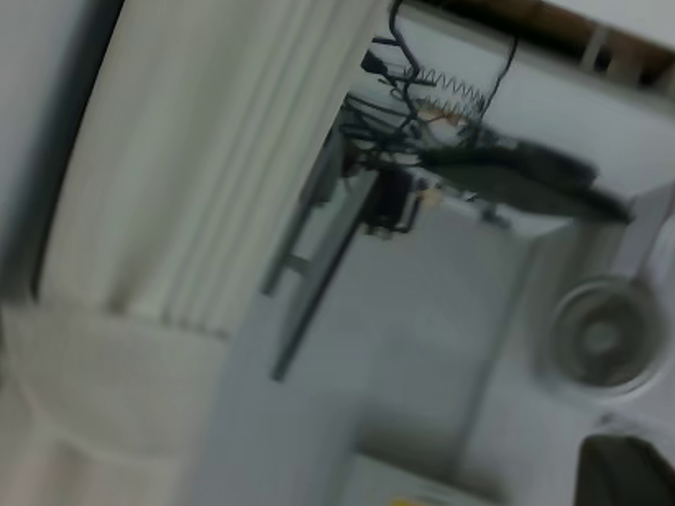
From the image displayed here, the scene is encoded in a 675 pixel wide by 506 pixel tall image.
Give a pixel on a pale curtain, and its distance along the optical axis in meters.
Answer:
[229,163], 0.791 meters

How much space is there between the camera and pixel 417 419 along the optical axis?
2678 millimetres

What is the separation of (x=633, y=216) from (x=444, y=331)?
115.5cm

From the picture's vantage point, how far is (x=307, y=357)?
2.662 meters

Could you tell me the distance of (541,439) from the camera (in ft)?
8.671

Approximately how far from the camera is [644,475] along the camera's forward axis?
11.4cm

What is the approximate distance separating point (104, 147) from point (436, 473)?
2074mm

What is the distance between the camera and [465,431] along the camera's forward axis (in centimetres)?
266.9

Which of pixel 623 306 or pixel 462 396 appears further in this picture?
pixel 462 396

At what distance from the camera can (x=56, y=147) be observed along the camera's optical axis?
2.630 ft

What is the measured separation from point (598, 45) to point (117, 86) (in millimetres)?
526

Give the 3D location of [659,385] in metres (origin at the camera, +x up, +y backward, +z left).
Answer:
(-0.277, -2.135, -0.672)

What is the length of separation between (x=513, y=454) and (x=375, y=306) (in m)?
0.527

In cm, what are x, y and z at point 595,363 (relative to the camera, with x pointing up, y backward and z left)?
(-22.8, -209.1, -53.0)

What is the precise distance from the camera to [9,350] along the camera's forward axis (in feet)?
2.507

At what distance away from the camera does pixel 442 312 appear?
8.682 ft

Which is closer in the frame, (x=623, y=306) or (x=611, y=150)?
(x=611, y=150)

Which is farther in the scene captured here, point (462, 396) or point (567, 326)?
point (462, 396)
